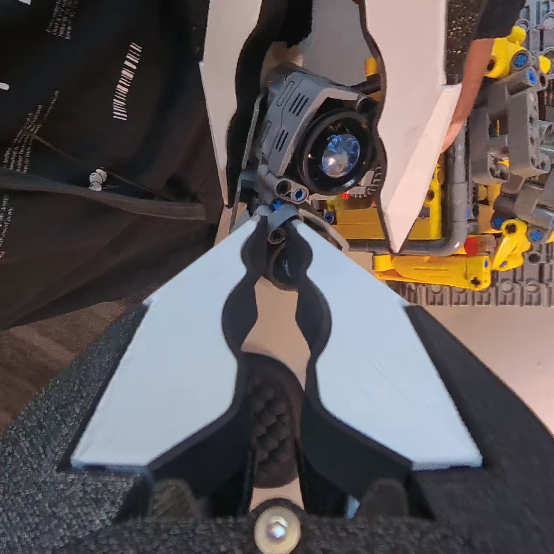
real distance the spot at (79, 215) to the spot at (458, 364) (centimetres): 25.2
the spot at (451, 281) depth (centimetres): 19.7
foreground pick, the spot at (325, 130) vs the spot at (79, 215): spot at (325, 130)
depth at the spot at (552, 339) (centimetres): 29.5
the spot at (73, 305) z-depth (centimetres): 34.5
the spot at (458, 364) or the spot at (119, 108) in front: spot at (458, 364)
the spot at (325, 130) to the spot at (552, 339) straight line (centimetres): 25.5
